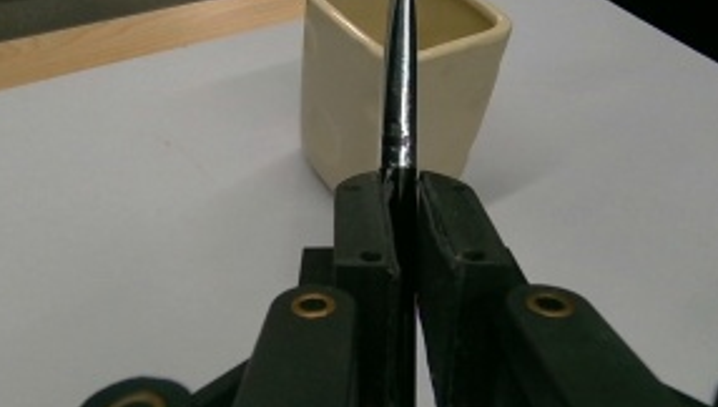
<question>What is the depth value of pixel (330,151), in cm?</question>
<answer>29cm</answer>
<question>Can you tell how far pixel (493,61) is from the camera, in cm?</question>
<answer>26cm</answer>
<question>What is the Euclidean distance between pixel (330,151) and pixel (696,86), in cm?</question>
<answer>33cm</answer>
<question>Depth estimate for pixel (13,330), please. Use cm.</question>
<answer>24cm</answer>
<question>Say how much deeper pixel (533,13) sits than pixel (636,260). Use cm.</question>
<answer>19cm</answer>
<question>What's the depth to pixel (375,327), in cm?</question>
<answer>8cm</answer>
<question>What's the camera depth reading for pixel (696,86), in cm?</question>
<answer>44cm</answer>
